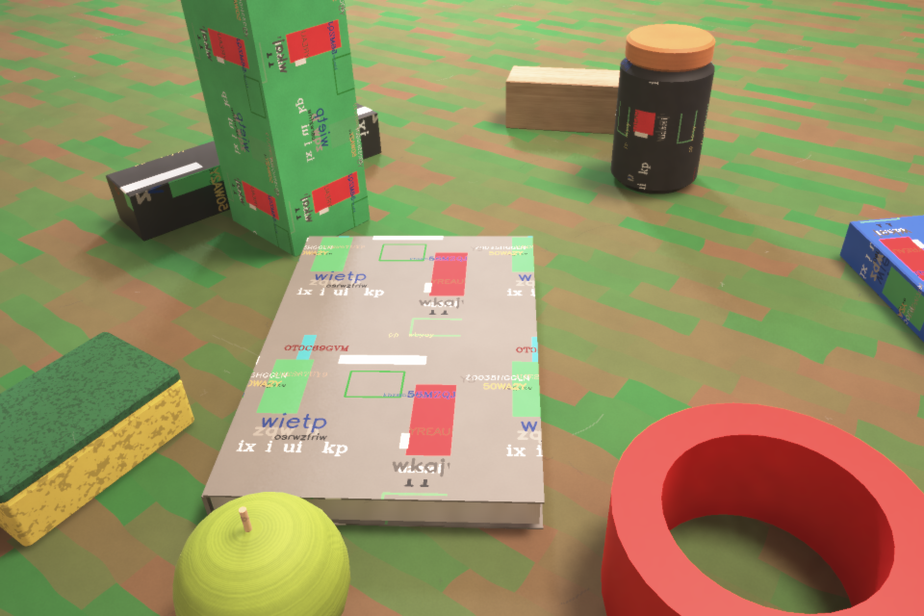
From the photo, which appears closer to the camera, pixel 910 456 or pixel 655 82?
pixel 910 456

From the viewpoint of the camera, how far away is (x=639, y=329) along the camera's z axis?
16.80 inches

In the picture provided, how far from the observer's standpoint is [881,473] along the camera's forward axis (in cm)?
27.8

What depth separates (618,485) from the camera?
27.7 cm

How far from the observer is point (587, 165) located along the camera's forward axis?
0.59m

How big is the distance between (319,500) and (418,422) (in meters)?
0.06

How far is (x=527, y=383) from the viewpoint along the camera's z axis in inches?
14.48

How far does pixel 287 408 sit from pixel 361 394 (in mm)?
35

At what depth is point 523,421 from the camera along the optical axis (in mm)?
347

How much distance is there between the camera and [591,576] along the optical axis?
0.30 metres

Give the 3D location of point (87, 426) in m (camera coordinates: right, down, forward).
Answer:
(-0.162, 0.051, 0.329)

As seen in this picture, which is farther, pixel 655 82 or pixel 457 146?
pixel 457 146

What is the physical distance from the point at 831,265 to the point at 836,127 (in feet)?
0.73

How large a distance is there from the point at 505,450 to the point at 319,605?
110 millimetres

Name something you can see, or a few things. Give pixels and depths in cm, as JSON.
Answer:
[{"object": "block", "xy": [561, 99], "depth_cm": 63.1}, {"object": "jar", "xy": [662, 107], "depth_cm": 50.9}]

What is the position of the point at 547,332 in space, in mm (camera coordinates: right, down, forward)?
(48, 14, 427)

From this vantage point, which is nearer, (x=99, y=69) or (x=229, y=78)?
(x=229, y=78)

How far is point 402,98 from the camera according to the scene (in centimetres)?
72.0
